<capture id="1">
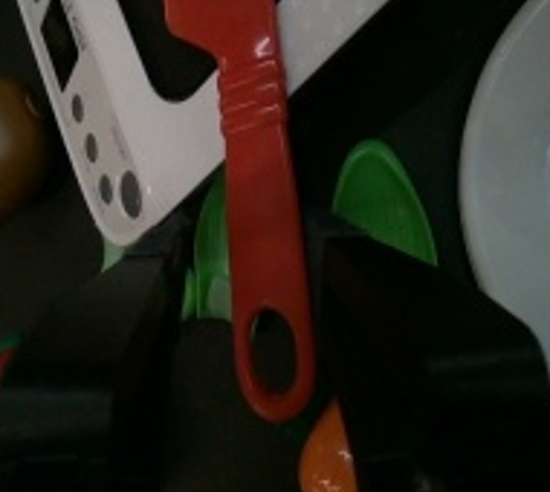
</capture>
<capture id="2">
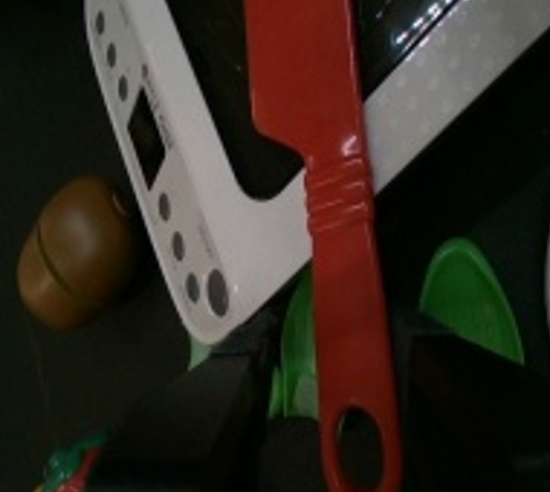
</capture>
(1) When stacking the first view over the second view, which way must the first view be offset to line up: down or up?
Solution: down
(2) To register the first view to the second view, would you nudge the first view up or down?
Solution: down
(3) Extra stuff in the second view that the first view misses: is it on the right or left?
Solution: left
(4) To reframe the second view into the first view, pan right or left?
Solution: right
